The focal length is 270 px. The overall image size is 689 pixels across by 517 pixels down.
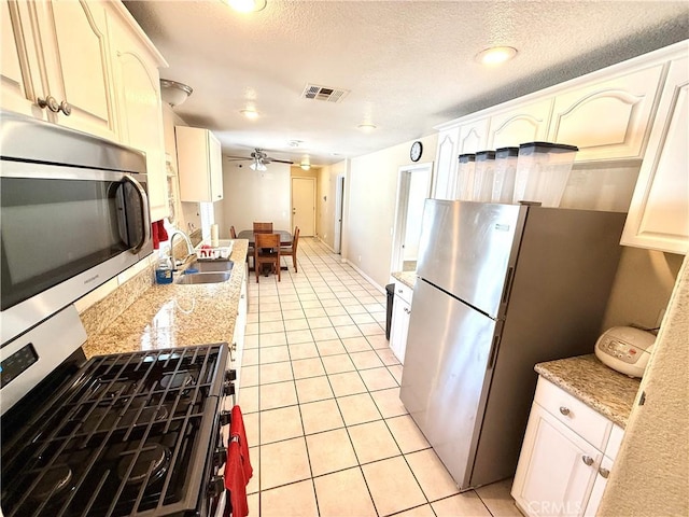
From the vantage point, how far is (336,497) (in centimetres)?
151

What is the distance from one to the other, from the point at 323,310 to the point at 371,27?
10.7 ft

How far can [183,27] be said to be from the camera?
126 centimetres

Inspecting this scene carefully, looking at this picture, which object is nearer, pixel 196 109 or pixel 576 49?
pixel 576 49

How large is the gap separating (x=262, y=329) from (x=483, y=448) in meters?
2.53

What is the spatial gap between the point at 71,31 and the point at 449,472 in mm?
2593

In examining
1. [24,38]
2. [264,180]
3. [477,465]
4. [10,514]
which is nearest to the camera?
[10,514]

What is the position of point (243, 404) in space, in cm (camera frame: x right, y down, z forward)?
(-79, 114, 211)

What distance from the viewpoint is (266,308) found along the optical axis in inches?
152

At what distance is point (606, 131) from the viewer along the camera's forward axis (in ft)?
4.20

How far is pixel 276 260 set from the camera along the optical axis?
16.5 feet

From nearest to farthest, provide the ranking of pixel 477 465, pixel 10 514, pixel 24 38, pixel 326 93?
pixel 10 514
pixel 24 38
pixel 477 465
pixel 326 93

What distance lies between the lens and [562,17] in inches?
41.8

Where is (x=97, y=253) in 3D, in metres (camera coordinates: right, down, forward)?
(-0.71, -0.01, 0.77)

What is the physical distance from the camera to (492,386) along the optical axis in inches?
55.7

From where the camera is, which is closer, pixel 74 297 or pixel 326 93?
pixel 74 297

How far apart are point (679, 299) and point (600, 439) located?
0.90 m

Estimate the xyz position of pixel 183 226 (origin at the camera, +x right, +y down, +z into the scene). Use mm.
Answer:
(-1773, -350, 2965)

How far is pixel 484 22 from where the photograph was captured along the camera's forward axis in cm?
111

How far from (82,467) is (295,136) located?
12.2 ft

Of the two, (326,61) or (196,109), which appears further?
(196,109)

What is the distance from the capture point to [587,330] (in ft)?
4.93

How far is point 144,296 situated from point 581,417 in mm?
2438
